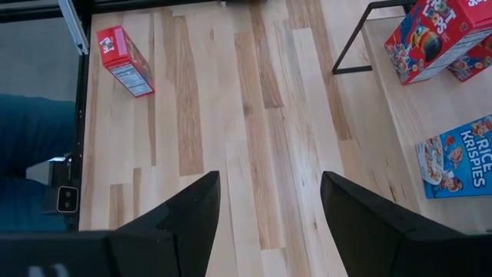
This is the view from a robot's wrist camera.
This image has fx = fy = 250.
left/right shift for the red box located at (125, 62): Left 21.6 cm.
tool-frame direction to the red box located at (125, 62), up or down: Up.
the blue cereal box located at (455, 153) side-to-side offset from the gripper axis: Right 21.3 cm.
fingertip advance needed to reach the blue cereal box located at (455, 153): 14.8 cm.
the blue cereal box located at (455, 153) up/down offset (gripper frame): Down 5.1 cm.
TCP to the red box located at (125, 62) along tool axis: 33.4 cm.
